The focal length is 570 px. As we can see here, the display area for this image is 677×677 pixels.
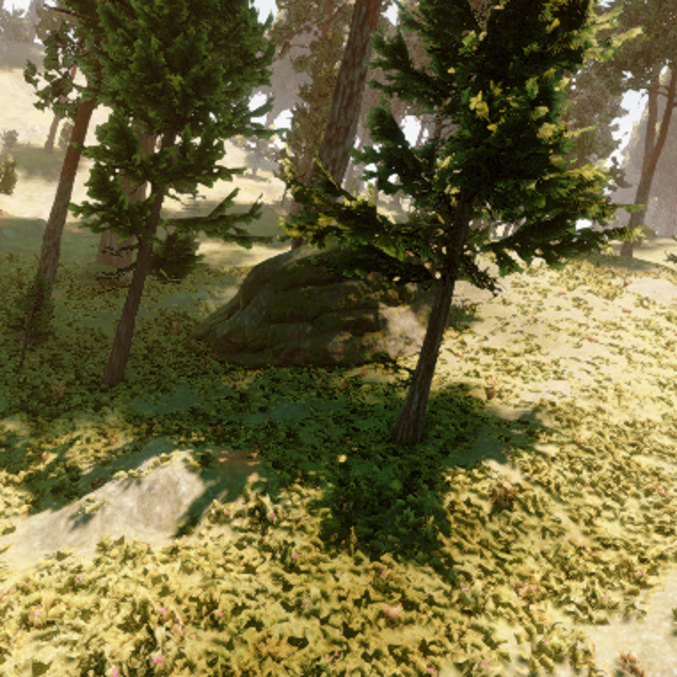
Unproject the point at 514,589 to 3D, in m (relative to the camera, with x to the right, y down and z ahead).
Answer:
(3.56, 4.92, 12.23)

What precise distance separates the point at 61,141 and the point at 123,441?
57058 mm

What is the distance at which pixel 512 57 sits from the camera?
1168cm

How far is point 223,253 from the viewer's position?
40.6 metres

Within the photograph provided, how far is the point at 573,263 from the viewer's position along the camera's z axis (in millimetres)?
31682

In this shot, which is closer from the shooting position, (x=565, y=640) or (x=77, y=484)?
(x=565, y=640)

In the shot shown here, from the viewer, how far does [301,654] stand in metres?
9.91

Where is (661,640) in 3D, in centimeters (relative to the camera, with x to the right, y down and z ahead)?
(570, 519, 1072)

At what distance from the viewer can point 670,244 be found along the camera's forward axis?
44739 millimetres

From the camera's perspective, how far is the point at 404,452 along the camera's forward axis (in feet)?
52.4

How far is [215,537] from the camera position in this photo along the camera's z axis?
1321 cm

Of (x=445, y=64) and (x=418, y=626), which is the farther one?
(x=445, y=64)

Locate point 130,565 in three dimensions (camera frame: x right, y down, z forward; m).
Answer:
(-4.16, 4.45, 12.42)

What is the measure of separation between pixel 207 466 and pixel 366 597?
5096 millimetres

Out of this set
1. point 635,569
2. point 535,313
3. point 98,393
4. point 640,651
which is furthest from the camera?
point 535,313

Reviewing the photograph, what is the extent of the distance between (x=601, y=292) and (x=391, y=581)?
19.9 m

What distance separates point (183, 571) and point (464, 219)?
1049 centimetres

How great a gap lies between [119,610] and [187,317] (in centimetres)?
2190

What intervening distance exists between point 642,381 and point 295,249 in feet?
45.7

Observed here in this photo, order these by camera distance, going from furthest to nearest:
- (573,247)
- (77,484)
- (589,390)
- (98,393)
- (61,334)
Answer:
(61,334) > (98,393) > (589,390) > (77,484) > (573,247)

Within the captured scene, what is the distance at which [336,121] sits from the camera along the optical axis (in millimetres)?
24324

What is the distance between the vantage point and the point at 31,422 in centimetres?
1900

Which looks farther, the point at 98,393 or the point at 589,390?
the point at 98,393
